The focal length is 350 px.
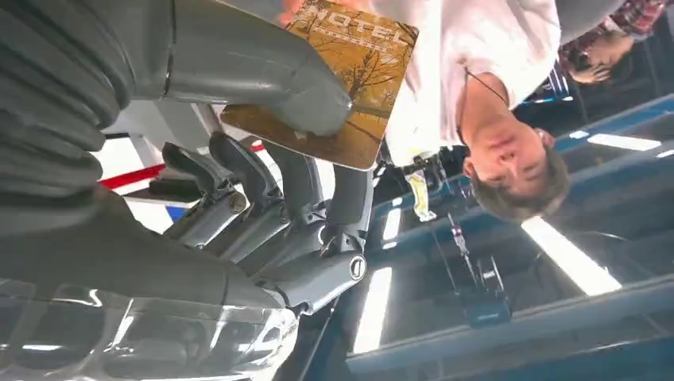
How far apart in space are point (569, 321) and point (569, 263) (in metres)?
0.567

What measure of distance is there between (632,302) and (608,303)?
0.113 m

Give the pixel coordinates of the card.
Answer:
[372,79]

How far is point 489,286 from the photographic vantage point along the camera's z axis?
2.048 m

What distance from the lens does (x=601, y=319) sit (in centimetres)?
197.0

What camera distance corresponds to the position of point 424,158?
6.874 feet

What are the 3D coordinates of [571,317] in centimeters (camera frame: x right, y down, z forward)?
(137.2, 73.2, 200.2)

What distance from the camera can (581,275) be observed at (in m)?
2.279

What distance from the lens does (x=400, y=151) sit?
2062mm

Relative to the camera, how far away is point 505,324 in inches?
82.37

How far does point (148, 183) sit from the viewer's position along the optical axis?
124.5 cm

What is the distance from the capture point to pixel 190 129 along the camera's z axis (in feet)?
4.392

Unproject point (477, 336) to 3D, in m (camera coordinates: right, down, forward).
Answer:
(0.879, 0.904, 2.153)

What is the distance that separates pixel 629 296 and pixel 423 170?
133.5 centimetres
